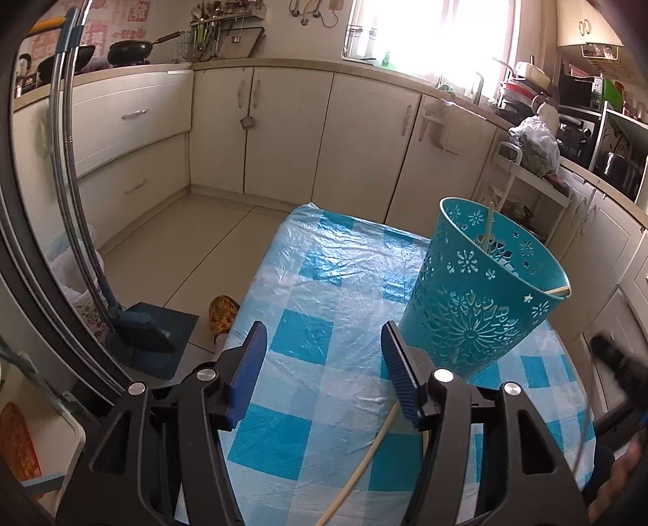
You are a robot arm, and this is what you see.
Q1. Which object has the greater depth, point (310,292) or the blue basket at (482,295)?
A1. Point (310,292)

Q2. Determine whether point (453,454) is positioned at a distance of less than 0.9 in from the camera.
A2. No

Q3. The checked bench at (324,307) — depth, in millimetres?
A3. About 279 mm

